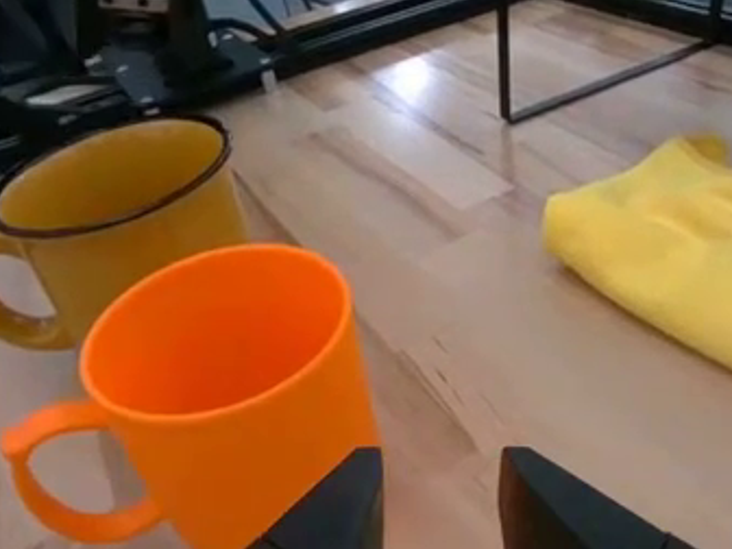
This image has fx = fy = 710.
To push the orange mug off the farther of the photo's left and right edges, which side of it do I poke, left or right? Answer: left
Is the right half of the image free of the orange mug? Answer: yes
